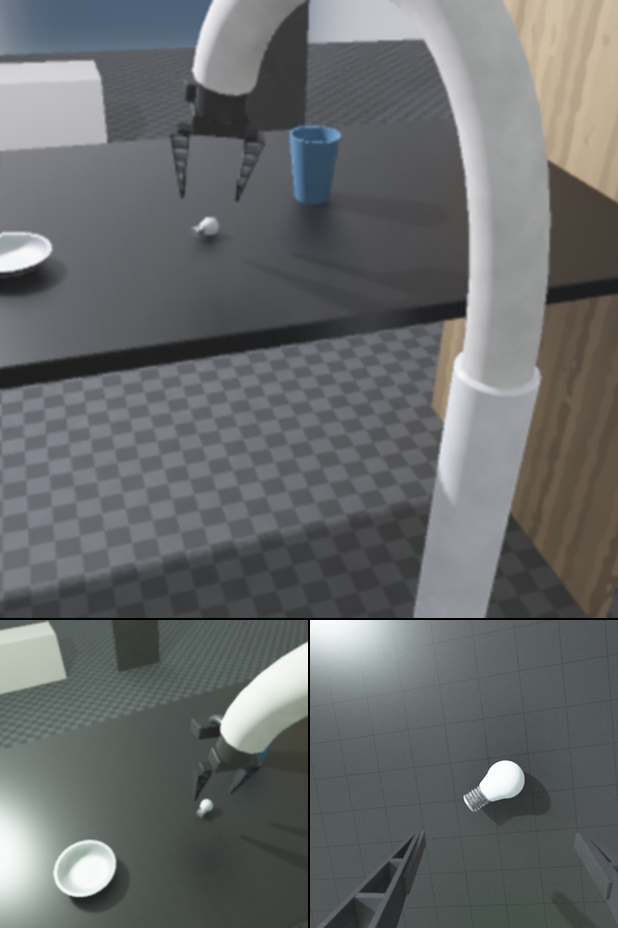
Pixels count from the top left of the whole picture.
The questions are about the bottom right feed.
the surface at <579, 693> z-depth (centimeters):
16.6
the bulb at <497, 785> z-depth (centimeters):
16.0
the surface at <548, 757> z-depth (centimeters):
17.4
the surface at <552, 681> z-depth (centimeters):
16.8
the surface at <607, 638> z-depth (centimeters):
15.9
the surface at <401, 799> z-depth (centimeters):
19.7
